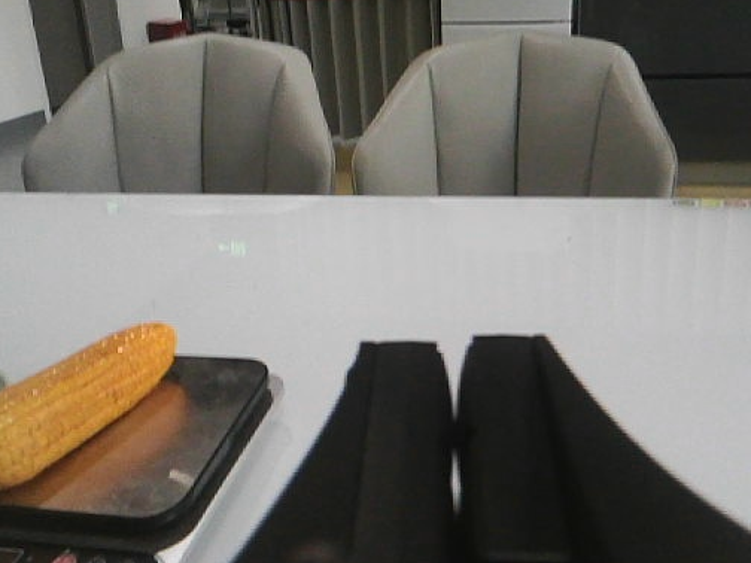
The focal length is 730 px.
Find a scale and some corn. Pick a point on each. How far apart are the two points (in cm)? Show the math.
Scale: at (121, 499), depth ≈ 36.0 cm
Corn: at (45, 414), depth ≈ 37.2 cm
Offset in the image plane ≈ 5.7 cm
Depth offset = 37.2 - 36.0 = 1.2 cm
Straight-line distance = √(offset in the image plane² + depth offset²) = √(5.7² + 1.2²) = 5.8 cm
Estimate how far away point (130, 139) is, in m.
1.221
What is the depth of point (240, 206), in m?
0.896
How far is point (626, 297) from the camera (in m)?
0.632
